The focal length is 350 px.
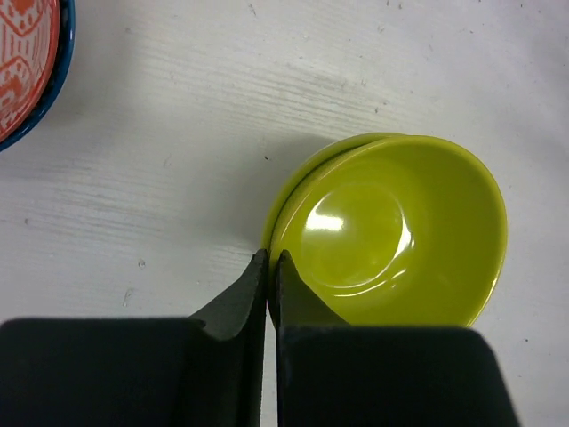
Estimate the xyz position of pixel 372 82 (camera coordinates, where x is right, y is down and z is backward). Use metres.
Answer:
(0.050, -0.080, -0.207)

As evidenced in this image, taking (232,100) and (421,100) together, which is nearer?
(232,100)

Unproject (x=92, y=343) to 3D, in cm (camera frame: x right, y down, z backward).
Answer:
(-1.9, 1.2, -3.2)

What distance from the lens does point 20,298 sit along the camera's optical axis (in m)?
0.19

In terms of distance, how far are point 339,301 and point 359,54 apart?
14.1 cm

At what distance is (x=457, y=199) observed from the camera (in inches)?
6.27

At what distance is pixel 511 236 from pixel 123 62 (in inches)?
11.16

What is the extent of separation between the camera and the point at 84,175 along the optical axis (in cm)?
18.3

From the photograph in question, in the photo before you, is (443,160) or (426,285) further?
(426,285)

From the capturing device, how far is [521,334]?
0.949 feet

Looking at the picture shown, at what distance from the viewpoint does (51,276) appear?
191mm

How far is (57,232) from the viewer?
0.19 meters

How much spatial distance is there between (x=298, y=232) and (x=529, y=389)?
0.940 feet

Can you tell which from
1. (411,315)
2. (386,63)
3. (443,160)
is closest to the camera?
(443,160)

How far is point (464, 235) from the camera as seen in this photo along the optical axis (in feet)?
0.53

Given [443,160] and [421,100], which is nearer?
[443,160]

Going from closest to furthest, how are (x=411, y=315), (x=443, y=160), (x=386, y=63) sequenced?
(x=443, y=160), (x=411, y=315), (x=386, y=63)

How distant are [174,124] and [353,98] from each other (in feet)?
0.34

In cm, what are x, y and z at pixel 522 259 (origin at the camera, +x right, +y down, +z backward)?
(18.2, 3.4, -26.9)

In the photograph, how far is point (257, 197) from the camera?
0.680ft

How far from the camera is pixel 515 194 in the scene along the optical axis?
0.826 feet

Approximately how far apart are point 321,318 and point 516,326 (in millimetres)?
287

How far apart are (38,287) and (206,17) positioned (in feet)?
0.57
